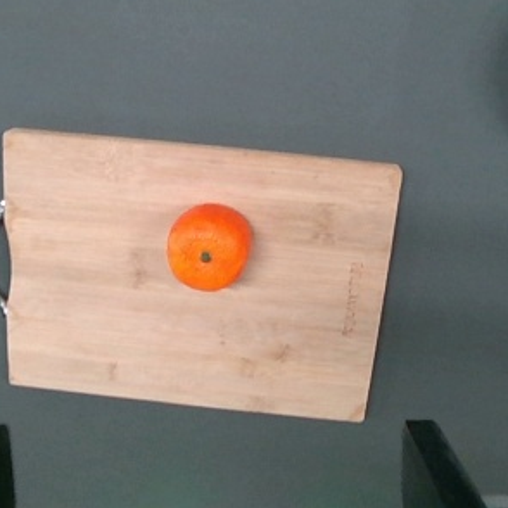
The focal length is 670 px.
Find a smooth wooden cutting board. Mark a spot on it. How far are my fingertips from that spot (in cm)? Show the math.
Where the fingertips would meet: at (210, 466), depth ≈ 16.4 cm
Smooth wooden cutting board: at (109, 308), depth ≈ 59.6 cm
Forward = object depth − fingertip depth = 59.6 − 16.4 = 43.2 cm
Right of the fingertips ≈ -11.7 cm
Down from the fingertips ≈ 2.3 cm
Straight-line distance = √(forward² + right² + down²) = √(43.2² + (-11.7)² + 2.3²) = 44.8 cm
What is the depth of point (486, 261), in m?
0.58
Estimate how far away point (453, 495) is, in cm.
11.8
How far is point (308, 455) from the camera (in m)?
0.64
